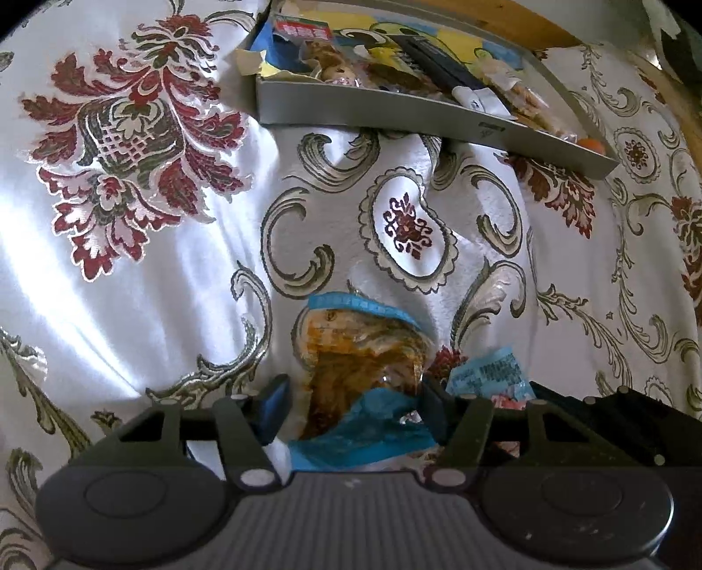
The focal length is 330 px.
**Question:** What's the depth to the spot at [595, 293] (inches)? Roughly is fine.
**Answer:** ~9 in

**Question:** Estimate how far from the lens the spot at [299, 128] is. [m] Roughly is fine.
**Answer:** ~0.20 m

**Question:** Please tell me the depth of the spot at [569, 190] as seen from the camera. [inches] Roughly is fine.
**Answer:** ~9 in

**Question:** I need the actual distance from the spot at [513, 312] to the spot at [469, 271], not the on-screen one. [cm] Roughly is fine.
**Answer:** ~5 cm

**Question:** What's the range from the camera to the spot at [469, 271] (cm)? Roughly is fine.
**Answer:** ~19 cm

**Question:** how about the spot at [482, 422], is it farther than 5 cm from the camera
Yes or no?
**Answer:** Yes

